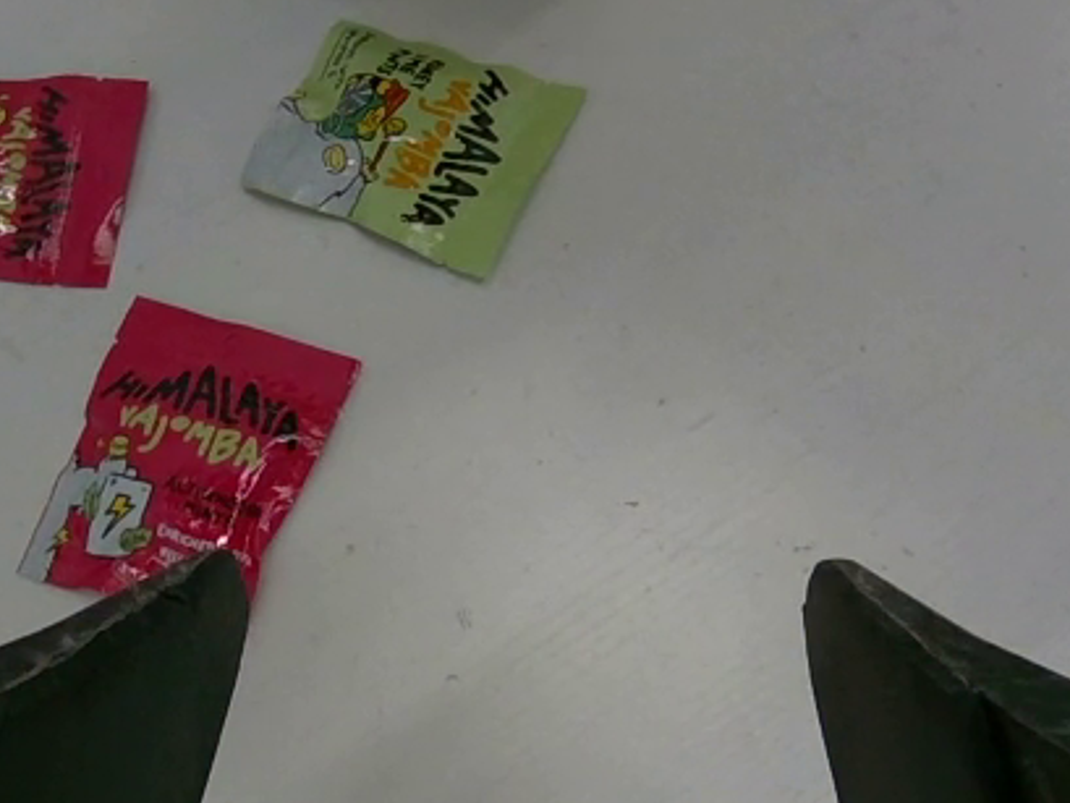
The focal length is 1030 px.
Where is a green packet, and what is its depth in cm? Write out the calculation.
Location: (404, 139)
Edges: (295, 92), (531, 185)
Span in pixels = √((531 - 295)² + (185 - 92)²) = 254 px
Actual span ≈ 10.0 cm
Depth = focal length × actual span / span in pixels = 1030 × 10.0 / 254 = 40.6 cm
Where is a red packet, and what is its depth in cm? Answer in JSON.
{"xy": [213, 414], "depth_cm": 35.1}
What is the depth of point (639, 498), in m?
0.342
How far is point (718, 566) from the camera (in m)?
0.333
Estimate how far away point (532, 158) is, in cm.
38.4
